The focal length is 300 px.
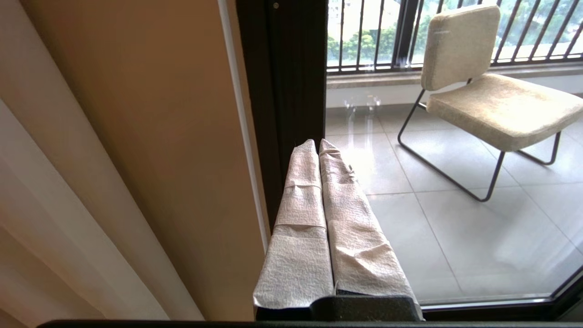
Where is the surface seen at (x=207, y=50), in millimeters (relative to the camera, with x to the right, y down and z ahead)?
(-89, -128, 310)

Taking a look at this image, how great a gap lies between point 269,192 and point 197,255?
17.9cm

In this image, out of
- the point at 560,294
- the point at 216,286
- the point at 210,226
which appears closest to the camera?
the point at 210,226

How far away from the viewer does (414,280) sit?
1.214 metres

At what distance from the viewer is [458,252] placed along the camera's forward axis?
3.742 ft

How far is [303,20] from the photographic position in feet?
1.328

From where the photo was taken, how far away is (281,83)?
1.489ft

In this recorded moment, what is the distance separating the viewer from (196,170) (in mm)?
415

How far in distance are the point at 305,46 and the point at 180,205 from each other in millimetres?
305

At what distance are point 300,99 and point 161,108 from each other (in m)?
0.213

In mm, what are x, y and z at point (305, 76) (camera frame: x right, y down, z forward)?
(19, -146, 452)

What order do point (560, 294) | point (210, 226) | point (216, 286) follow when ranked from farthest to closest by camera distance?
1. point (560, 294)
2. point (216, 286)
3. point (210, 226)

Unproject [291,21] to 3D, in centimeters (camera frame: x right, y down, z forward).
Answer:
(-0.2, -20.7, 40.5)

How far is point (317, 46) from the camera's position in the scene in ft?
1.398

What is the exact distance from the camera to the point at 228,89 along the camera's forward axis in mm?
337

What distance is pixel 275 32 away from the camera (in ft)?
1.339

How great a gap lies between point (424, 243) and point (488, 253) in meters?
0.232

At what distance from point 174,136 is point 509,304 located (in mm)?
1302

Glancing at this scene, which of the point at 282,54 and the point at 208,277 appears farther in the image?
the point at 208,277

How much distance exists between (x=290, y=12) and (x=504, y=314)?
50.27 inches

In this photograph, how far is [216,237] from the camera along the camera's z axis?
510 millimetres

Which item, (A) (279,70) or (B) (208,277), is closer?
(A) (279,70)

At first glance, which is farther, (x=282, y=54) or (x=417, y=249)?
(x=417, y=249)
